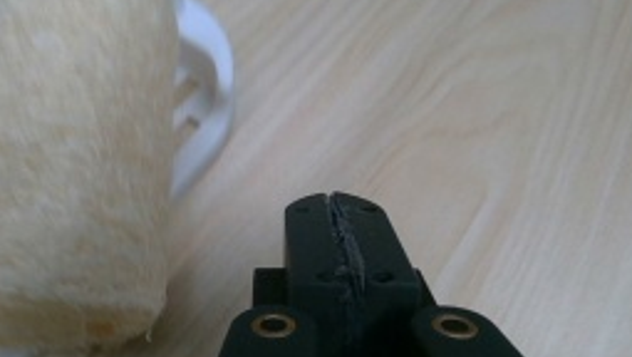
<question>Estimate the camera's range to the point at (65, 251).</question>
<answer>89 mm</answer>
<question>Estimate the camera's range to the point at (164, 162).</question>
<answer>112 mm</answer>
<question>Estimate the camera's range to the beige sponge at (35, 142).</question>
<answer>90 mm</answer>
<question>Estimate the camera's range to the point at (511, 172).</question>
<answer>165 mm</answer>
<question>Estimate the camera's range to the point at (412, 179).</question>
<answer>158 mm</answer>
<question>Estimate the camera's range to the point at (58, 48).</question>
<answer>99 mm</answer>
